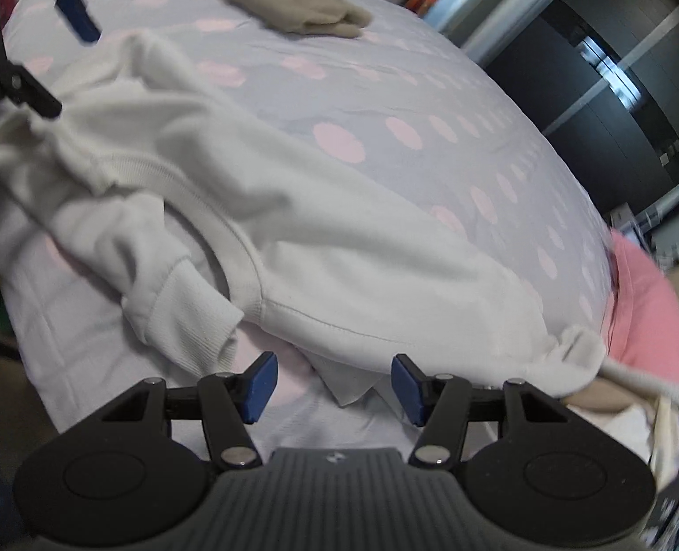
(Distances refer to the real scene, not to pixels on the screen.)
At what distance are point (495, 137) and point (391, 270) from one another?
74.1cm

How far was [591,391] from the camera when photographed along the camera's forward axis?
11.19 inches

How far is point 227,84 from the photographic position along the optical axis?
354 millimetres

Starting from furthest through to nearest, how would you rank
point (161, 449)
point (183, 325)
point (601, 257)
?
point (601, 257) → point (183, 325) → point (161, 449)

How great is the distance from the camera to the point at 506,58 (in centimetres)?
190.3

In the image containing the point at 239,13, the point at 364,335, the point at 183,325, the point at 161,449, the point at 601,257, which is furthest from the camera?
the point at 601,257

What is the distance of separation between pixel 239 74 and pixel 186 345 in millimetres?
371

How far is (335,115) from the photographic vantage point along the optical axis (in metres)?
0.427

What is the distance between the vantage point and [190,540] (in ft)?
0.106

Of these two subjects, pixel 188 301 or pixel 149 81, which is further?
pixel 149 81

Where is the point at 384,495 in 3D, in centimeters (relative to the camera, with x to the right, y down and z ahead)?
(0.7, 3.6, 4.5)

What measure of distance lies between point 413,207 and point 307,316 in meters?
0.146

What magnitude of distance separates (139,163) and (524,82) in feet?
8.849

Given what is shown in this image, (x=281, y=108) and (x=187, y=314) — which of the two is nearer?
(x=187, y=314)

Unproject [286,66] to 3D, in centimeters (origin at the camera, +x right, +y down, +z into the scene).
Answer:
(-8.2, -32.4, 43.2)

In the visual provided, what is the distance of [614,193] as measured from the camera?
174.7 centimetres

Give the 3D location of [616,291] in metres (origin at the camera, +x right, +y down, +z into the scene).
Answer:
(0.864, 0.046, 0.758)

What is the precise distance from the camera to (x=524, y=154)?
34.00 inches

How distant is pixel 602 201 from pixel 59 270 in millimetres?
2806

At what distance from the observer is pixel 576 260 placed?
71.7 centimetres

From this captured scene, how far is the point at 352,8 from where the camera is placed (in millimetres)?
564

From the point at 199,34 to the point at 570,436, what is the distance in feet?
1.961

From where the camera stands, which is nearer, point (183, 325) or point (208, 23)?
point (183, 325)
